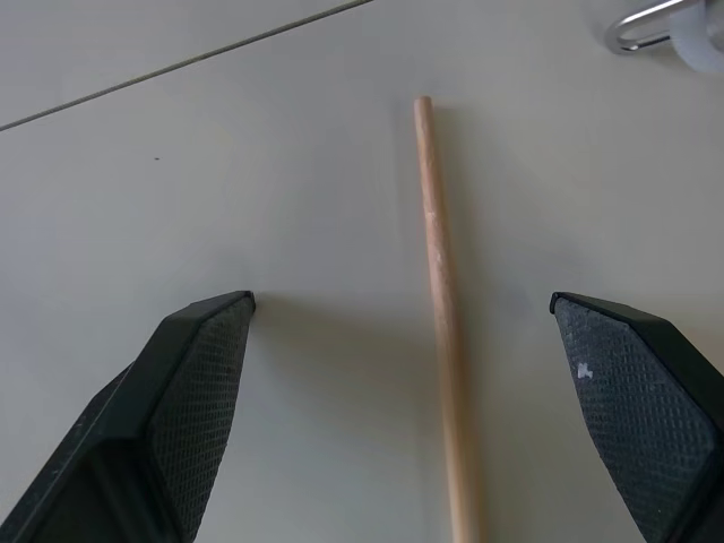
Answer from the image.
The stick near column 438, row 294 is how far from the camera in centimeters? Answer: 10.4 centimeters
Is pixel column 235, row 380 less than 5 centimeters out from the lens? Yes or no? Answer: no
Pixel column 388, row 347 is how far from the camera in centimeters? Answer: 10.3 centimeters
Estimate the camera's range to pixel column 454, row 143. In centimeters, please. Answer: 11.2 centimeters
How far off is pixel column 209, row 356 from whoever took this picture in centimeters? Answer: 7.6 centimeters
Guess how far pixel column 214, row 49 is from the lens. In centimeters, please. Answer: 12.3 centimeters
